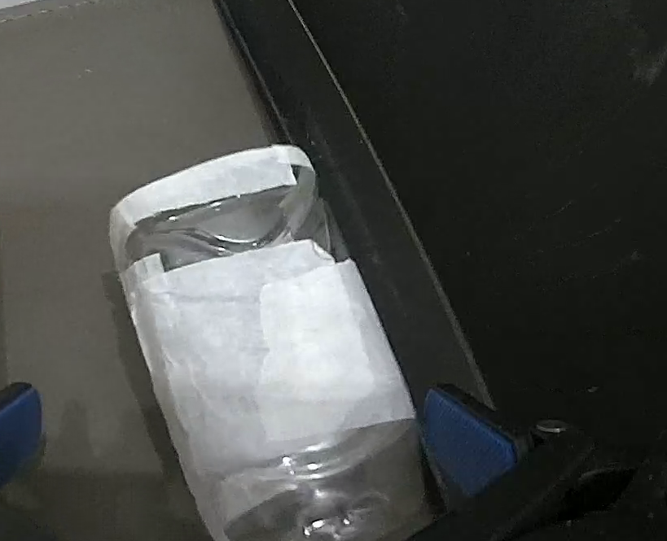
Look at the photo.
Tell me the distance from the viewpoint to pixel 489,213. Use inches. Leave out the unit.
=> 7.9
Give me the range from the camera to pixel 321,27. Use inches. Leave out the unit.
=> 9.6
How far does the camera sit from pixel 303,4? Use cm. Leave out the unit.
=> 24.9
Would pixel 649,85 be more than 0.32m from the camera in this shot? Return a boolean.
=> False
